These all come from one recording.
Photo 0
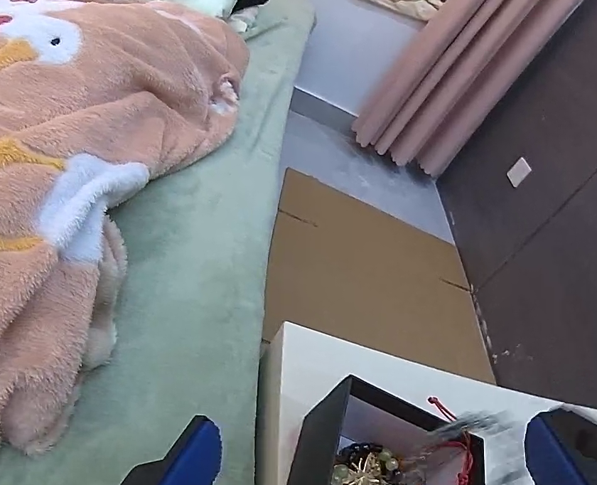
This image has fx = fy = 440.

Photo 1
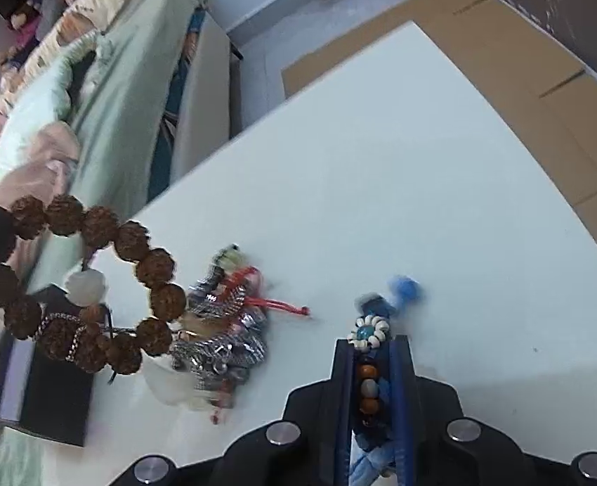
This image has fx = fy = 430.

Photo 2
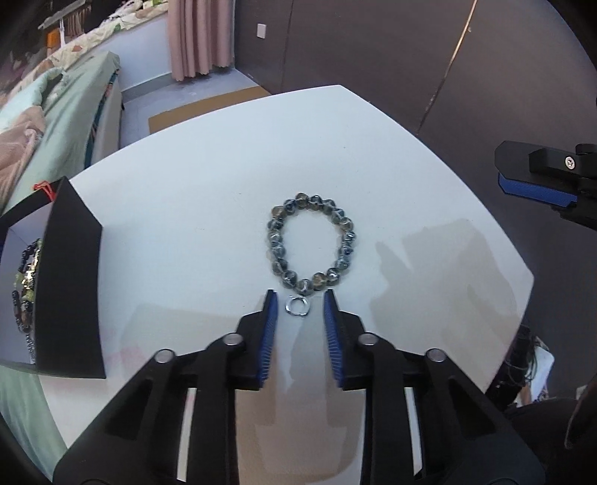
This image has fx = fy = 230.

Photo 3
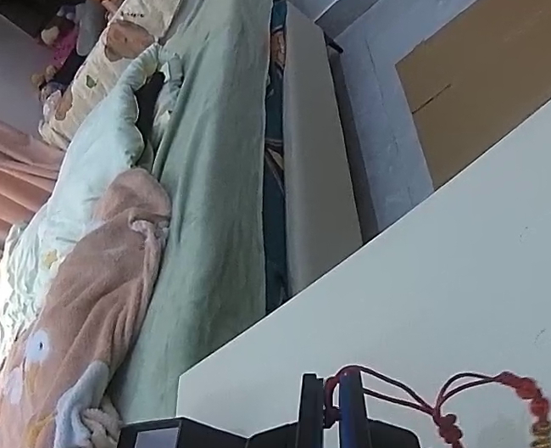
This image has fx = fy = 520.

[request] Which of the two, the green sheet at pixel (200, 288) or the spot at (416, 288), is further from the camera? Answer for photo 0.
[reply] spot at (416, 288)
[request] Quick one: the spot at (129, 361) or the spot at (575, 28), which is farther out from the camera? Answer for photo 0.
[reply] spot at (575, 28)
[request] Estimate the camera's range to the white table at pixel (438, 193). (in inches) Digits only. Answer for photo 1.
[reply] 8.1
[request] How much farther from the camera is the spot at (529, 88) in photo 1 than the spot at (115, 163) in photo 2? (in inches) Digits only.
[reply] 23.1
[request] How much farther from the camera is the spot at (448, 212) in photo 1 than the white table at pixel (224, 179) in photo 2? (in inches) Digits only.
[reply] 1.1
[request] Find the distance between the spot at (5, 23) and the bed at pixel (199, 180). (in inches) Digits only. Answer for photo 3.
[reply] 94.9
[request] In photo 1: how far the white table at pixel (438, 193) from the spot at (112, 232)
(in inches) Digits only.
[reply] 6.1
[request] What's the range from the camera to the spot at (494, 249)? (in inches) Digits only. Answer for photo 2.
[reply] 6.5
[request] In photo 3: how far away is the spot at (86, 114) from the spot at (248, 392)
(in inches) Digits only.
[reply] 74.0
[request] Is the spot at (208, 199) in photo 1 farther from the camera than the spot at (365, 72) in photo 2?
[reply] No.
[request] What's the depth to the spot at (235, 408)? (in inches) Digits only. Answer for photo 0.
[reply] 10.4
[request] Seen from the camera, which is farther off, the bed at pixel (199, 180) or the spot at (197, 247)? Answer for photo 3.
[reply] bed at pixel (199, 180)
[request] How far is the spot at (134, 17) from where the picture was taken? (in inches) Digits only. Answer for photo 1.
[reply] 49.8
